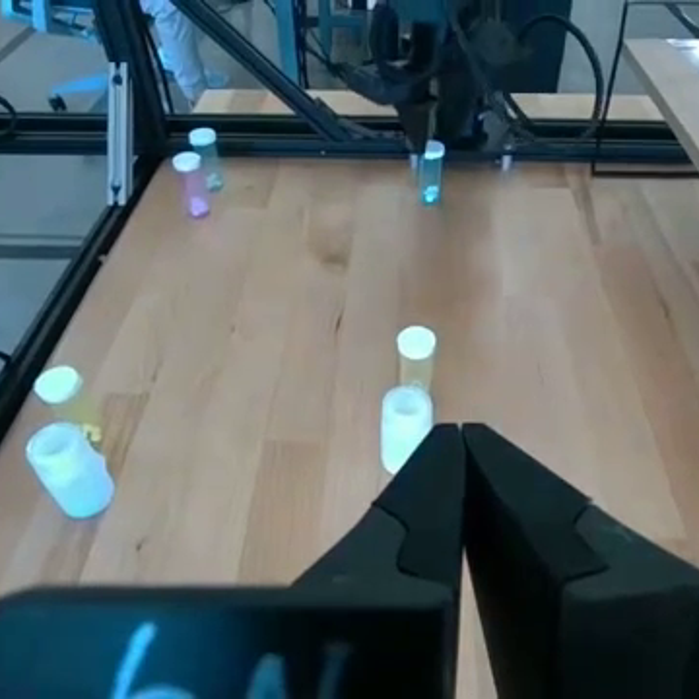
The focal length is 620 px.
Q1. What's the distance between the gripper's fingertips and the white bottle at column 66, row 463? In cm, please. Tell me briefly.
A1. approx 34.0 cm

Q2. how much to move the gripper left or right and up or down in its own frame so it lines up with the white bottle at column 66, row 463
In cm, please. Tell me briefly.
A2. Move the gripper 21.4 cm left and 14.1 cm down.

